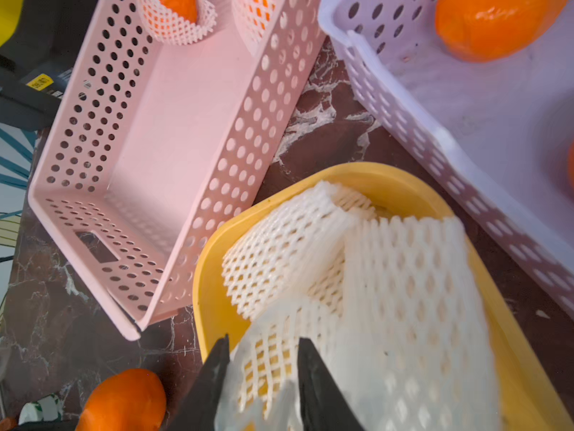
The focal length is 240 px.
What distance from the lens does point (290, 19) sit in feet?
0.558

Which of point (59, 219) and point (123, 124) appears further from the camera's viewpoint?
point (123, 124)

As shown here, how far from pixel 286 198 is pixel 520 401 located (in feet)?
0.435

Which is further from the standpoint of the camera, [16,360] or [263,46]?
[16,360]

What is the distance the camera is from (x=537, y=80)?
169mm

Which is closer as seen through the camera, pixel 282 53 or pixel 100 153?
pixel 282 53

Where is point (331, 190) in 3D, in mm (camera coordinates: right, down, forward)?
(23, -13, 133)

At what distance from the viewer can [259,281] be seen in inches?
5.92

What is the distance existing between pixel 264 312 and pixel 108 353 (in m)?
0.281

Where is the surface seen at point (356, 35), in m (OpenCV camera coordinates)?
(0.034, -0.086, 0.127)

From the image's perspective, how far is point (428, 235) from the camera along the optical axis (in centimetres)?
11.2

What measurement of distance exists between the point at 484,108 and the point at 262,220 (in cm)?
16.5

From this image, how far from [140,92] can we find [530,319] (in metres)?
0.437

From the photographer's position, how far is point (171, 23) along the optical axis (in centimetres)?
25.3

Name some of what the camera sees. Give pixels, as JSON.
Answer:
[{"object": "loose white foam net", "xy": [266, 365]}]

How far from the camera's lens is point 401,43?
19.6 cm

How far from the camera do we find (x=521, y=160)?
0.167 m

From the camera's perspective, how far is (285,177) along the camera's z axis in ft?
0.748
